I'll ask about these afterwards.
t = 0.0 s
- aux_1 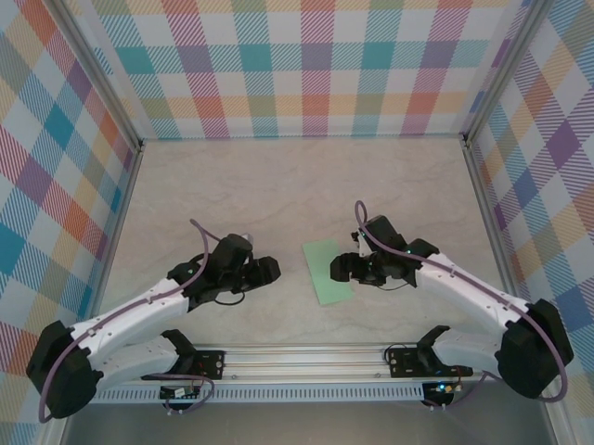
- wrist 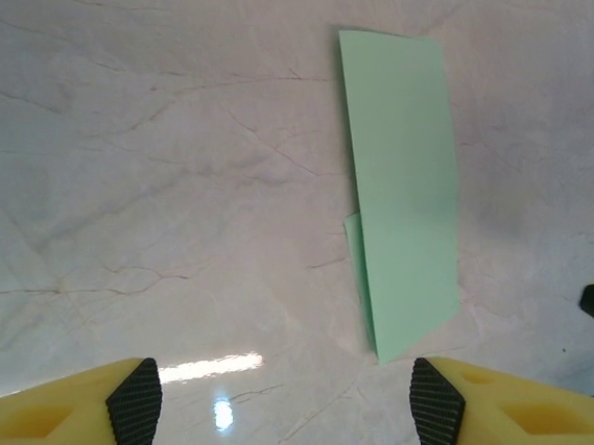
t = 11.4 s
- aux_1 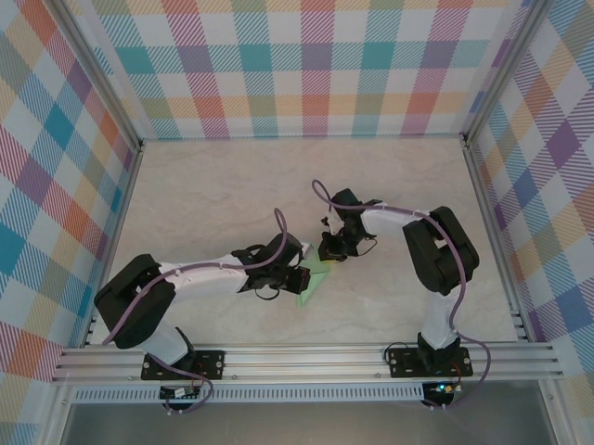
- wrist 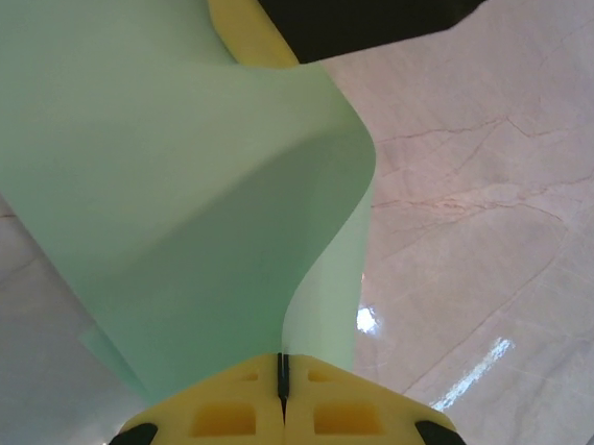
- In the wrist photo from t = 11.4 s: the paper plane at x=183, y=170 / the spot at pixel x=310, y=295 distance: 0.058 m.
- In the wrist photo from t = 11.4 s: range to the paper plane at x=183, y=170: 0.118 m.
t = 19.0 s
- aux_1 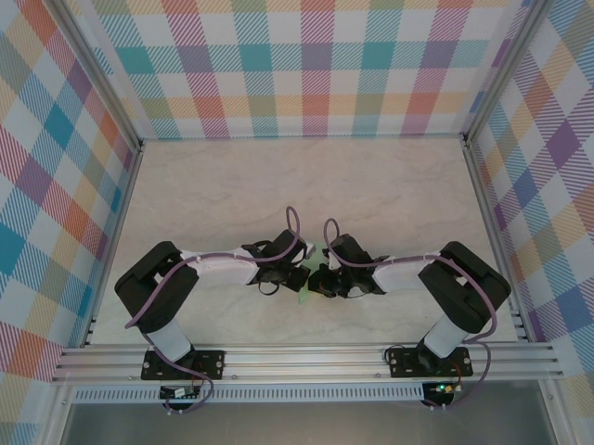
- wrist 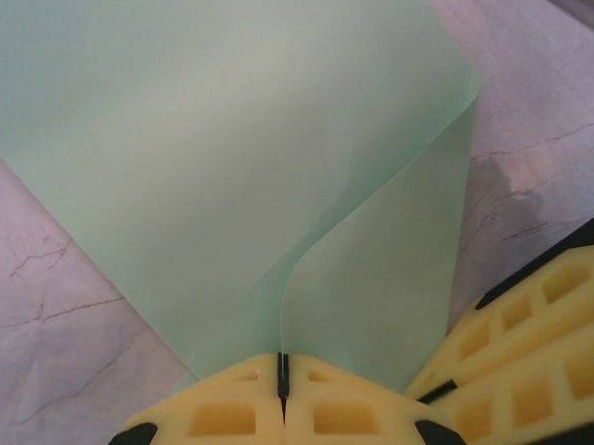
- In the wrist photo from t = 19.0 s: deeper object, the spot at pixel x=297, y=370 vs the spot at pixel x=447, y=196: The spot at pixel x=447, y=196.
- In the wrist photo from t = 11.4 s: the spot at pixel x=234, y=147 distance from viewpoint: 0.125 m.
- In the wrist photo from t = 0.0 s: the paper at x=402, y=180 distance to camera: 0.260 m.
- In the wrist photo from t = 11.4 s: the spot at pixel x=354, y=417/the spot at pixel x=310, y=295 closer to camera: The spot at pixel x=354, y=417.
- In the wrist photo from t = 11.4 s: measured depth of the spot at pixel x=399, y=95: 0.152 m.
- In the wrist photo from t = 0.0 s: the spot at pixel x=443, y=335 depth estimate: 0.296 m.
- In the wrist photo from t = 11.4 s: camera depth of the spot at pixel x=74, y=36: 0.105 m.
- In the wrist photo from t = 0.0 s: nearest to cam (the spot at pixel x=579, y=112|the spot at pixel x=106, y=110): The spot at pixel x=106, y=110.
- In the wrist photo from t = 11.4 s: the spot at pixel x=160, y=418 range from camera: 0.063 m.
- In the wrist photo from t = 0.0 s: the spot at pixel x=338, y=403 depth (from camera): 0.240 m.
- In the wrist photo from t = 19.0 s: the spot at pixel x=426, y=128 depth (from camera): 0.106 m.
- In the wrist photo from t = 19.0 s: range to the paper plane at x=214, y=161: 0.090 m.
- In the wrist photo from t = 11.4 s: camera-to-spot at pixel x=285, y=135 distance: 0.132 m.
